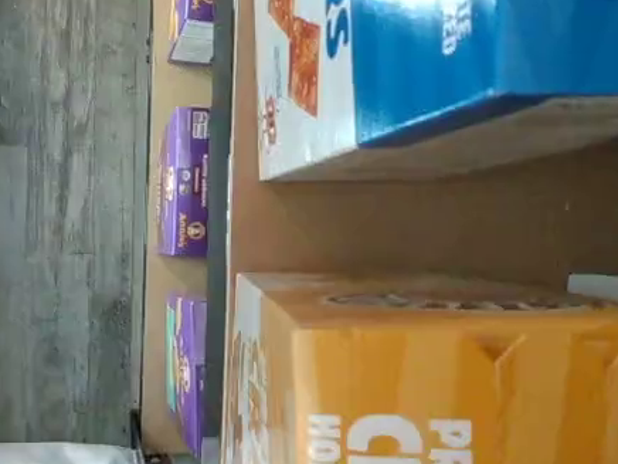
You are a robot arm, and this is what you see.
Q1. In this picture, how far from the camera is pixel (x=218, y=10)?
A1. 0.385 metres.

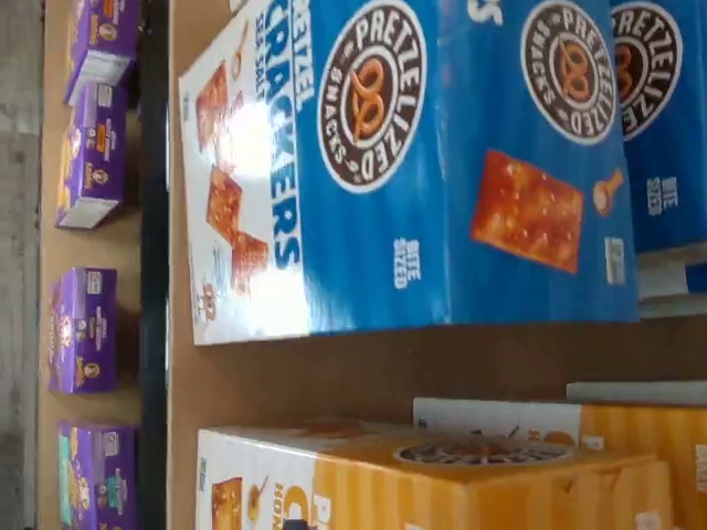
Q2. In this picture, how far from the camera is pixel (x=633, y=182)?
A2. 0.253 metres.

